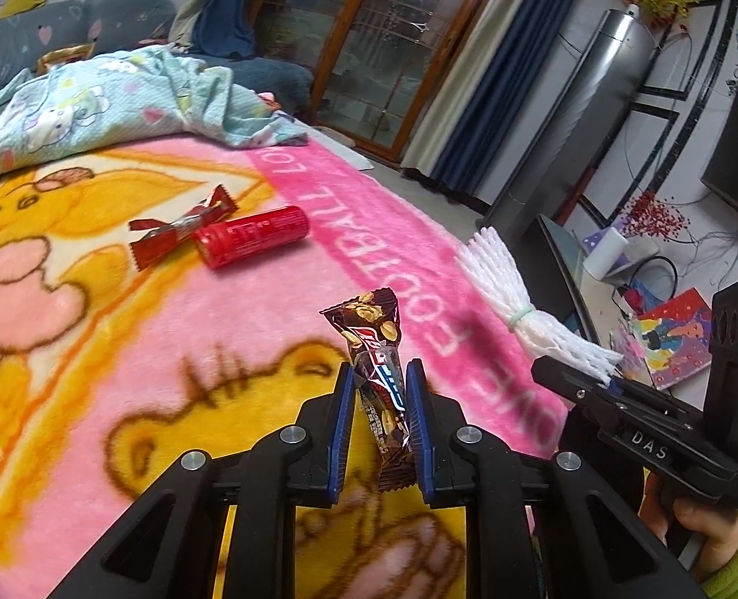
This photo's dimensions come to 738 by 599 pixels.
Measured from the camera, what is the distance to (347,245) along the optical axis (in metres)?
0.299

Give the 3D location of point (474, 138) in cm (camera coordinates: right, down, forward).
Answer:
(64.4, -99.1, 176.0)

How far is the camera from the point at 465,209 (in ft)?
6.987

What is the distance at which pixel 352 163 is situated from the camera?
2.815 feet

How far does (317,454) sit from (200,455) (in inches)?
1.14

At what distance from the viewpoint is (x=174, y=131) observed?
33.7 centimetres

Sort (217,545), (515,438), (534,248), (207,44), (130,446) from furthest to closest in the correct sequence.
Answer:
(207,44) > (534,248) > (515,438) > (130,446) > (217,545)

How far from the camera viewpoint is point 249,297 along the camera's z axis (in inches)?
8.32

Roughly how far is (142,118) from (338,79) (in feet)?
7.523

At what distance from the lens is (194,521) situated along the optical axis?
0.046 m

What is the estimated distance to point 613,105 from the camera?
120.9 centimetres

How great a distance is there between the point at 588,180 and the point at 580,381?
203.9cm

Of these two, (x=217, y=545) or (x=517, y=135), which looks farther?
(x=517, y=135)

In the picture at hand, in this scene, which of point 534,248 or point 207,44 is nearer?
point 534,248

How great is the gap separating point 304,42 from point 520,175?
1.862 m

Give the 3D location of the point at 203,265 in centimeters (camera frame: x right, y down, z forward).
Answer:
(-12.0, -2.4, 21.4)

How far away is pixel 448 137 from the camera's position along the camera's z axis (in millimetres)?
1808

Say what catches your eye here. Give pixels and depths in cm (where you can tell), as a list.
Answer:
- light blue quilt [86, 102]
- red wrapper [176, 227]: 20.0 cm
- red tube [251, 236]: 22.2 cm
- pink blanket [271, 330]: 19.9 cm
- brown candy bar wrapper [371, 341]: 12.0 cm
